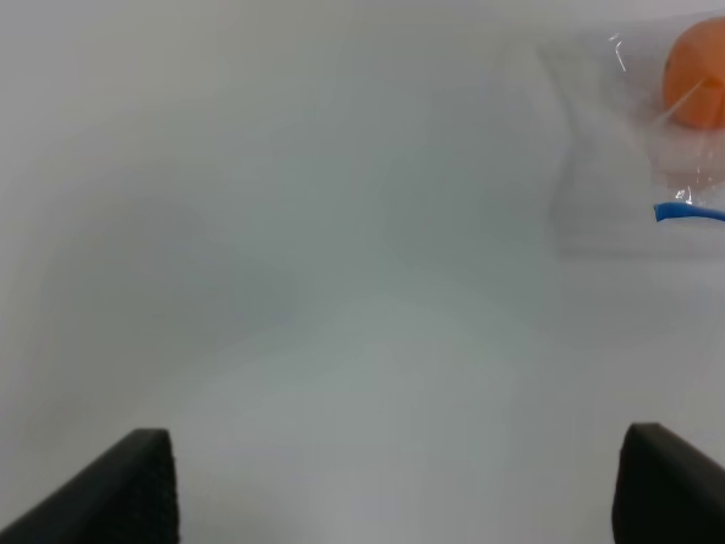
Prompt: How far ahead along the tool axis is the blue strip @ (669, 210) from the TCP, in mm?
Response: ~286 mm

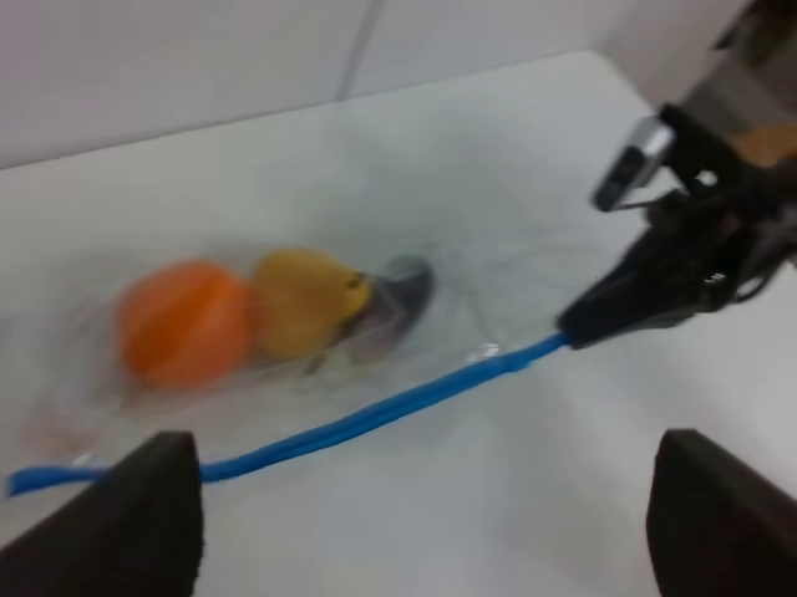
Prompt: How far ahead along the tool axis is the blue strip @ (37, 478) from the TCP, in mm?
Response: ~236 mm

